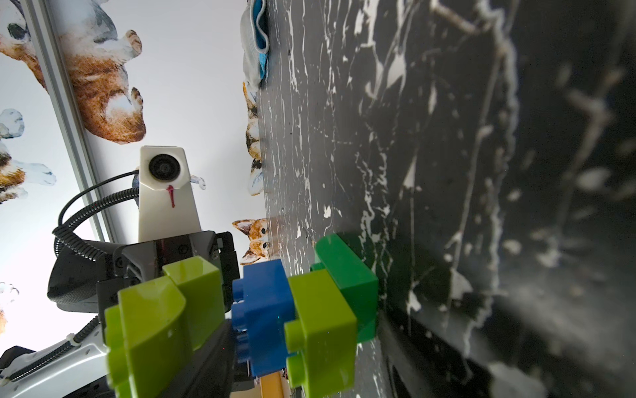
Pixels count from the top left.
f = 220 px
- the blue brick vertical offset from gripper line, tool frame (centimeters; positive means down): -2
